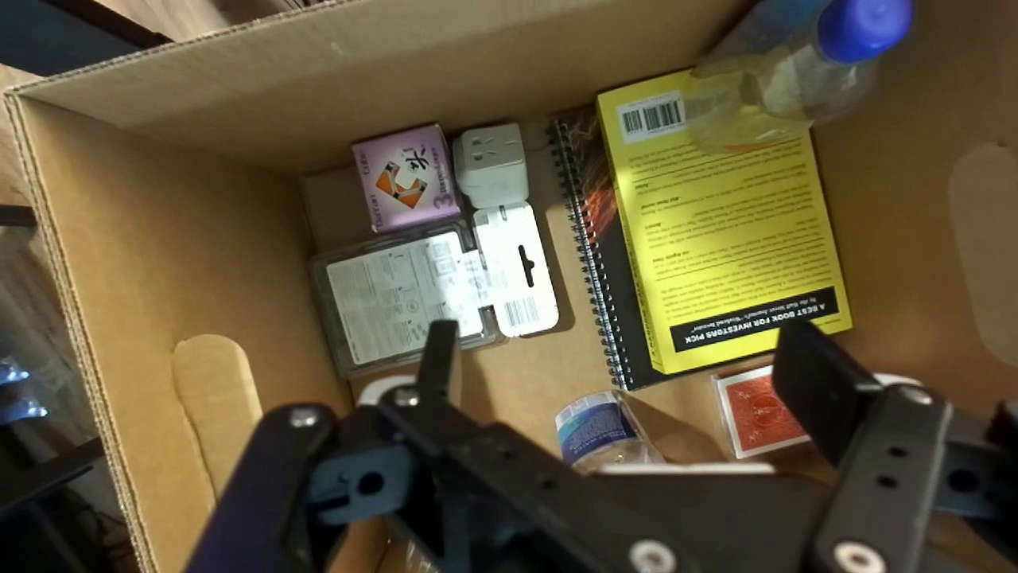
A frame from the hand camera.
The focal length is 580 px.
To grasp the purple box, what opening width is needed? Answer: 0.062 meters
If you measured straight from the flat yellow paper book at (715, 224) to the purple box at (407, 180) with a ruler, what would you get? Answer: 0.217 meters
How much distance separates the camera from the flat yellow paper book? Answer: 0.414 meters
